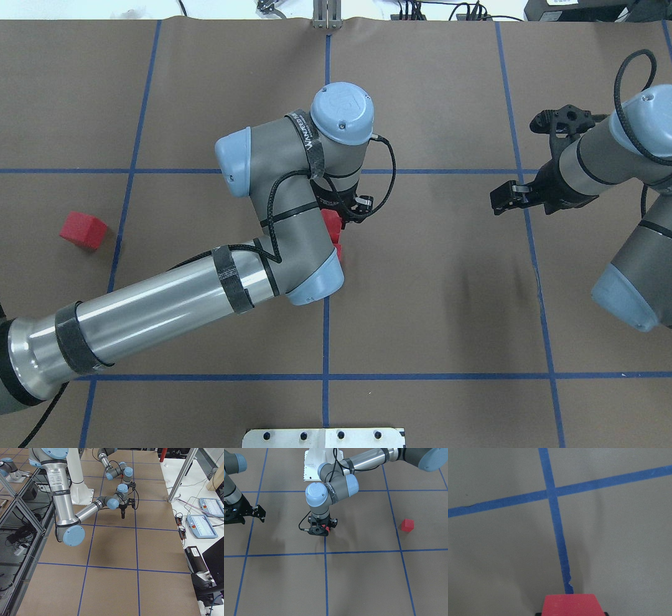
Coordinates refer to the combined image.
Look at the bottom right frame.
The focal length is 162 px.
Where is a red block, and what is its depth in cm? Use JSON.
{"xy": [571, 605], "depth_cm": 14.4}
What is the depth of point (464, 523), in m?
0.189
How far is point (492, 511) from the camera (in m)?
0.186
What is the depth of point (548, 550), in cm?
18.7
